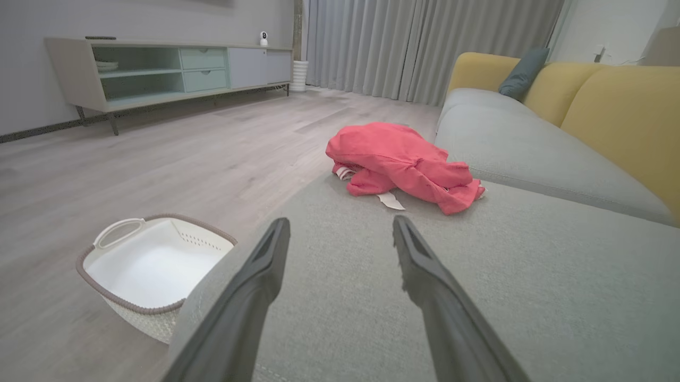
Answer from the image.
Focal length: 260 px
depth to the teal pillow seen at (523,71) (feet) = 7
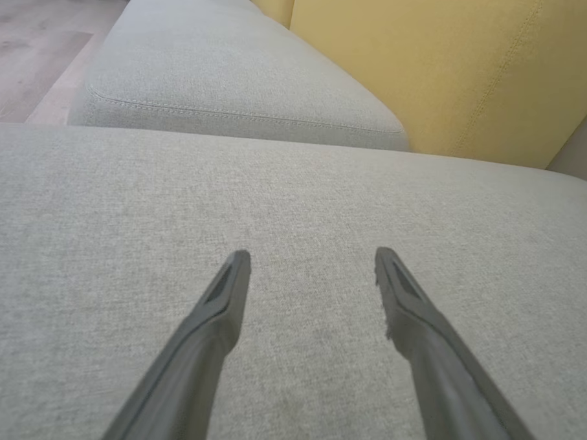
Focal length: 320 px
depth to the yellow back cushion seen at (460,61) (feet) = 2
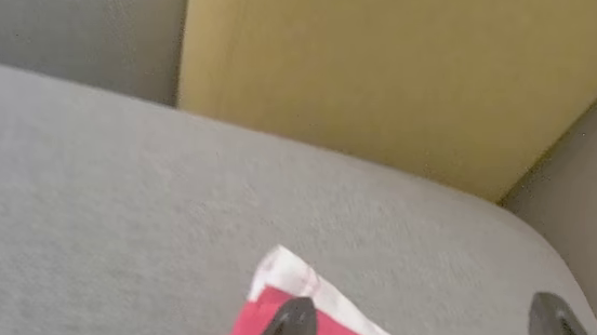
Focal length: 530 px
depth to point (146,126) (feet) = 1
